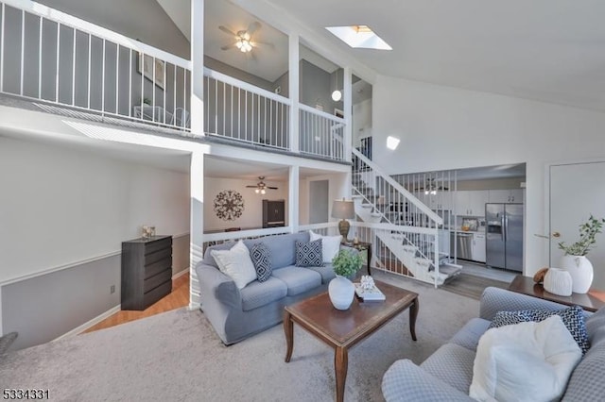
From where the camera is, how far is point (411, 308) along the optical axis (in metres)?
2.32

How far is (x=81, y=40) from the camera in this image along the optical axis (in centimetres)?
298

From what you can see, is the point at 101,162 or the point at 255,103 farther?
the point at 255,103

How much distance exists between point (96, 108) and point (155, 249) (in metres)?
2.17

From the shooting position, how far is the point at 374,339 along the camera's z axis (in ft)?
7.66

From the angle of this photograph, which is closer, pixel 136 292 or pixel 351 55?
pixel 136 292

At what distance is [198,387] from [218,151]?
2604 mm

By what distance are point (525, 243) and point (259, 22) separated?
19.5 feet

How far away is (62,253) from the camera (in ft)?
9.07

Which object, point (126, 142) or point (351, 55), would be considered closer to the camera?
point (126, 142)

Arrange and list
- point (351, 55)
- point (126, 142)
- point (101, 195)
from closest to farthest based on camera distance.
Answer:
point (126, 142), point (101, 195), point (351, 55)

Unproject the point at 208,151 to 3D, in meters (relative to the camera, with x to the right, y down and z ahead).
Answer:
(-1.27, -0.67, 3.05)

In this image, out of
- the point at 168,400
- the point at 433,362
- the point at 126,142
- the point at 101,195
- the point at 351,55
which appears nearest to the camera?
the point at 433,362

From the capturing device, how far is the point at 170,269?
398cm

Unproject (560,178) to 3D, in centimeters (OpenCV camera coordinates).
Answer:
(371, -32, 325)

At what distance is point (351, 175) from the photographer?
535cm

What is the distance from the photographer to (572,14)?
1779 mm

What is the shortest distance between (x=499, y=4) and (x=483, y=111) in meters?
2.40

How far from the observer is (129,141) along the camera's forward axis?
2455 millimetres

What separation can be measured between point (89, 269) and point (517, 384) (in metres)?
4.35

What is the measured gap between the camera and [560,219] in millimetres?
3252

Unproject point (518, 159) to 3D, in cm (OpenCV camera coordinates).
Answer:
(347, -66, 362)

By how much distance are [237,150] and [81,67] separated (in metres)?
2.20
